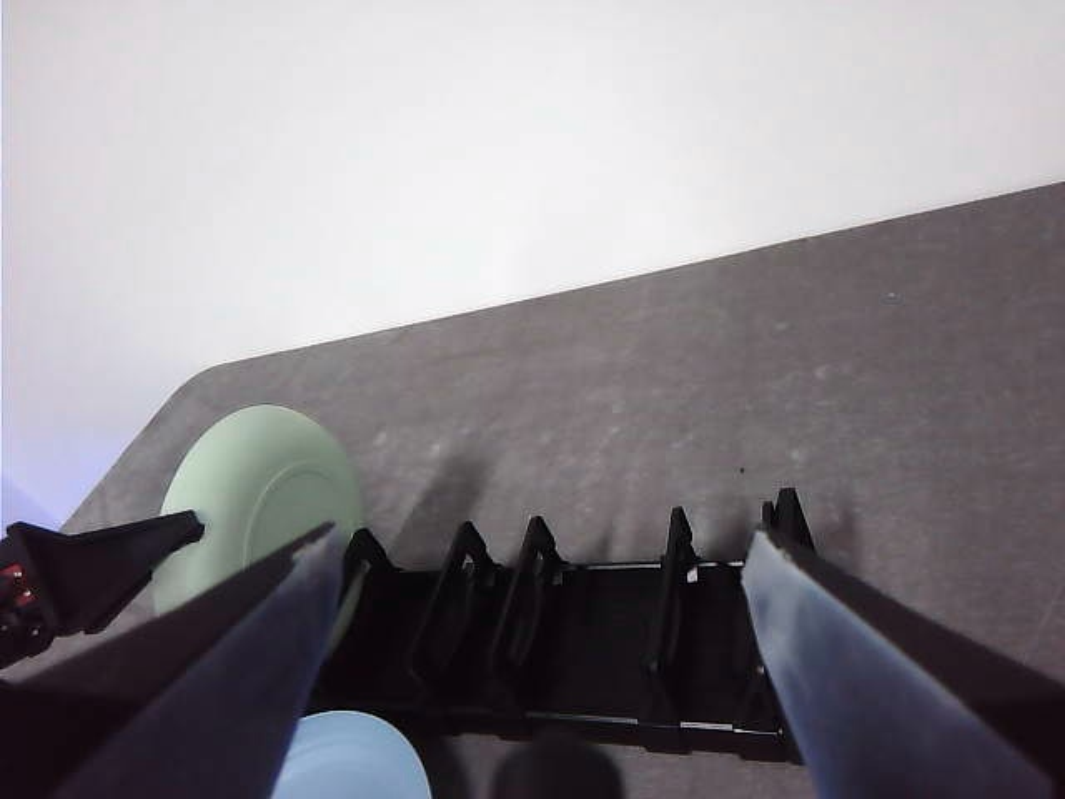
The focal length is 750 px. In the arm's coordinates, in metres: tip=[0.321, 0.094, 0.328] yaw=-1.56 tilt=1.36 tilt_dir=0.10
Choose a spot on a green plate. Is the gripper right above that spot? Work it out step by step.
Green plate: pixel (263, 475)
Spot straight below the gripper: below the image
Offset right in the image ≈ -0.227 m
Offset up in the image ≈ 0.249 m
Image right, in the arm's axes = (cos(yaw), sin(yaw)) = (cos(-1.56), sin(-1.56)) = (0.011, -1.000)
Image up, in the arm's axes = (-sin(yaw), cos(yaw)) = (1.000, 0.011)
Move = offset right · image right + offset up · image up = -0.227 · (0.011, -1.000) + 0.249 · (1.000, 0.011) = (0.247, 0.230) m
Target = tip + move = (0.321, 0.094) + (0.247, 0.230) = (0.568, 0.324) m
Length of the move = √(0.247² + 0.230²) = 0.338 m
Lined up (within 0.02 m)? 0.338 ≥ 0.02, so no
